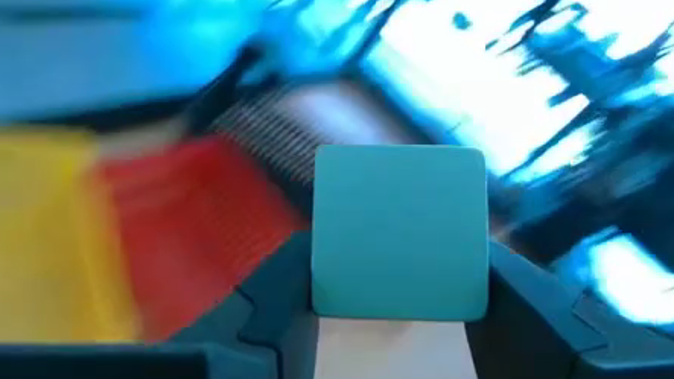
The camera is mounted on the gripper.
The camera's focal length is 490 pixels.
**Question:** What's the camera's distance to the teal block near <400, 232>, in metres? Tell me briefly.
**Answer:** The depth of the teal block near <400, 232> is 0.087 m.

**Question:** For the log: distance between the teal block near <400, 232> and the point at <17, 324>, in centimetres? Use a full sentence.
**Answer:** The actual distance between the teal block near <400, 232> and the point at <17, 324> is close to 27.6 cm.

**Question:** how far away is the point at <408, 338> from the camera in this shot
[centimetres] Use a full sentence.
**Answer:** The range from the camera to the point at <408, 338> is 45.3 cm.

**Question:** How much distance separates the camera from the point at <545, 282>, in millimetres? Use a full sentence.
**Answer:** Relative to the camera, the point at <545, 282> sits at a depth of 77 mm.

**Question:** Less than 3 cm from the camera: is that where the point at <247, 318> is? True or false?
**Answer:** False

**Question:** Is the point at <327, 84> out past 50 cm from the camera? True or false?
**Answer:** True

